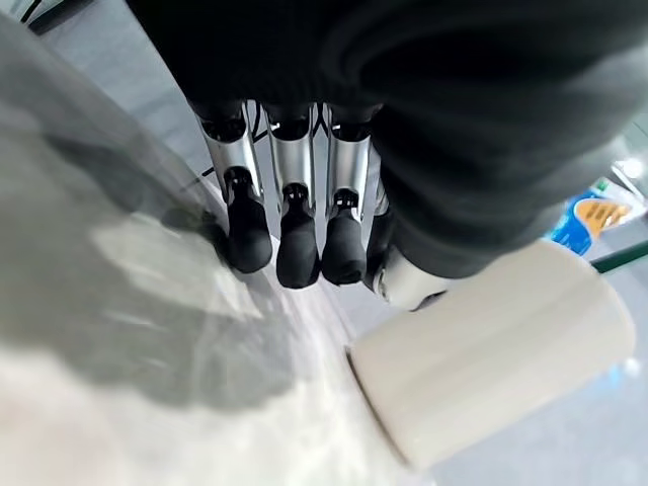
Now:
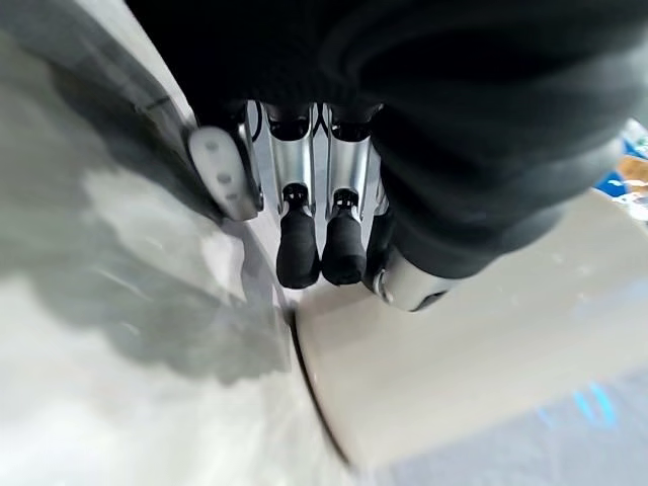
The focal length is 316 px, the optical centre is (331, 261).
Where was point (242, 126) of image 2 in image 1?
on the gripper
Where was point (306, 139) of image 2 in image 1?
on the gripper
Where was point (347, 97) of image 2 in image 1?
on the gripper
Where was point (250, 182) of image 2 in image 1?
on the gripper
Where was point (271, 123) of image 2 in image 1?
on the gripper
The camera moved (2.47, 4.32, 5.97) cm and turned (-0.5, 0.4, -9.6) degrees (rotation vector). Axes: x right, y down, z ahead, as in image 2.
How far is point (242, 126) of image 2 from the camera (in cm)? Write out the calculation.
In image 1: it moves with the camera, so can't triangulate
Depth by eye ≈ 9.1 cm
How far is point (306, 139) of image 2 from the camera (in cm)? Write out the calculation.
In image 1: it moves with the camera, so can't triangulate
Depth by eye ≈ 12.7 cm
